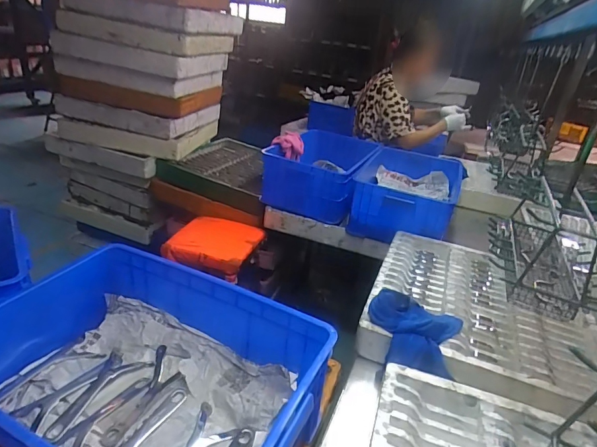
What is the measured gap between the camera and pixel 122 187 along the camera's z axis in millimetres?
1791

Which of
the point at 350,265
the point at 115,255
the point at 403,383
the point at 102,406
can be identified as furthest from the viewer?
the point at 350,265

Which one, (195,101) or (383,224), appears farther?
(195,101)

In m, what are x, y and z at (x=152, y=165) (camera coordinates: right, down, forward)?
(-0.606, -0.245, 1.682)

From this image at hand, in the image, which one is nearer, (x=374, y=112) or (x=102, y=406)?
(x=102, y=406)

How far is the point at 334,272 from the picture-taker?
1994 mm

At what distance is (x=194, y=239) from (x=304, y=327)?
912mm

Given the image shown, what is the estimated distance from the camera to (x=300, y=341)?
2.310ft

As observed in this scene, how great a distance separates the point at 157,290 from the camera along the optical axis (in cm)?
81.8

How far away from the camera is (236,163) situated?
191.5cm

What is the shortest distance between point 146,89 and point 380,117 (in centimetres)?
99.2

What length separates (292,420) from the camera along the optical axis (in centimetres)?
53.1

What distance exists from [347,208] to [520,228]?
2.063 ft

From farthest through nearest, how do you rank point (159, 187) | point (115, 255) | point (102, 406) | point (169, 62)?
point (159, 187)
point (169, 62)
point (115, 255)
point (102, 406)

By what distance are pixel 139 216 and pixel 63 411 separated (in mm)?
1270

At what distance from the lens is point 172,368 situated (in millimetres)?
749

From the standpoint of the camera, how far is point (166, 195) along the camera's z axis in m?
1.718

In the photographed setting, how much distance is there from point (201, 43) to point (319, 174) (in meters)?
0.728

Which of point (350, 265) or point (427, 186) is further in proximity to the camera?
point (350, 265)

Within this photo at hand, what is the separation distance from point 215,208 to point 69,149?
0.676 meters

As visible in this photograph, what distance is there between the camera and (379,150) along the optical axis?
1643 mm

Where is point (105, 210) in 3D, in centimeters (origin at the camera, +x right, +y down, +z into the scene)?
(-90.4, -6.1, 189.5)

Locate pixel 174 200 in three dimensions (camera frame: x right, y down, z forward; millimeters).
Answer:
(-528, -100, 1711)
